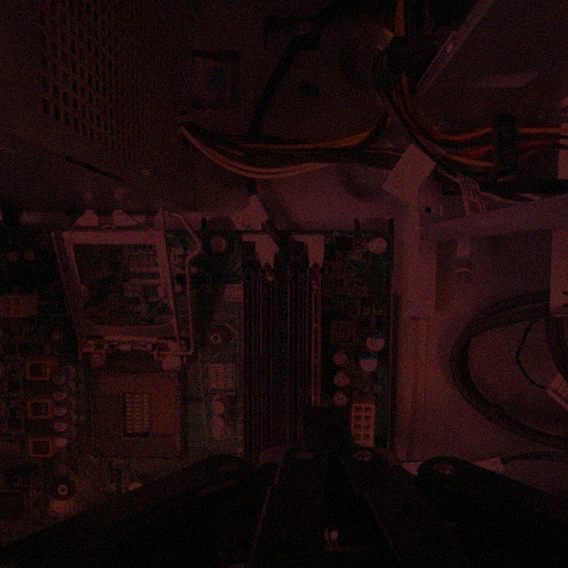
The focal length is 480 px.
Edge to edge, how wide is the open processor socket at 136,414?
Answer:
3.8cm, roughly.
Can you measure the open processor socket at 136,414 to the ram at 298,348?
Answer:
I'd say 8.4cm.
